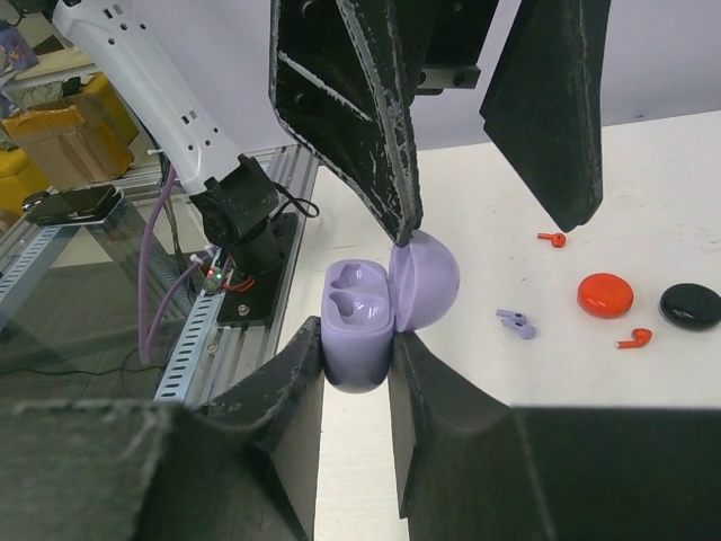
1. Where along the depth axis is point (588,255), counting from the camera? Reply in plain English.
The estimated depth of point (588,255) from the camera is 48 centimetres.
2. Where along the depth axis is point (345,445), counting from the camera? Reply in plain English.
The estimated depth of point (345,445) from the camera is 39 centimetres.
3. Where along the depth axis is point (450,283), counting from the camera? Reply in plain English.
The estimated depth of point (450,283) from the camera is 12 centimetres.
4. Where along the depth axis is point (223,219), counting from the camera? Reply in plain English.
The estimated depth of point (223,219) from the camera is 47 centimetres.
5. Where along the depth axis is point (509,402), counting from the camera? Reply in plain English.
The estimated depth of point (509,402) from the camera is 39 centimetres.
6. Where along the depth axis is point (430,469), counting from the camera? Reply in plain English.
The estimated depth of point (430,469) from the camera is 6 centimetres.
